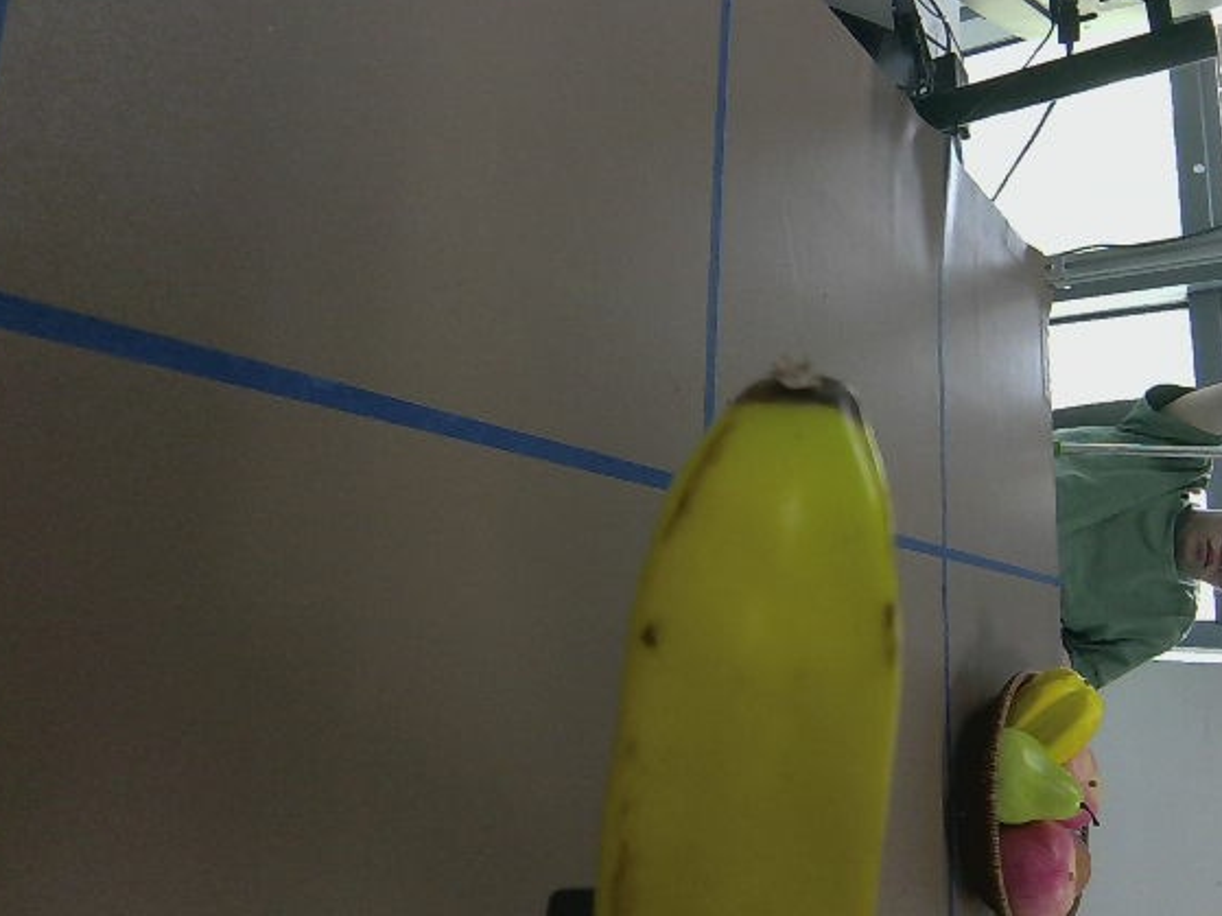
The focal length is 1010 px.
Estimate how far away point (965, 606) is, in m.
0.932
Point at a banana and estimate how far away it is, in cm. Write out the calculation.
Pixel: (750, 774)
Opposite edges: (629, 635), (900, 666)
Size in the image = sqrt((900 - 629)^2 + (666 - 635)^2) = 273 px
Actual size ≈ 3.8 cm
Depth = focal length * actual size / size in the image = 1010 * 3.8 / 273 = 14.1 cm
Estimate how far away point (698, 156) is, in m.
0.605
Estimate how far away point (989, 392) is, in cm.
104.7
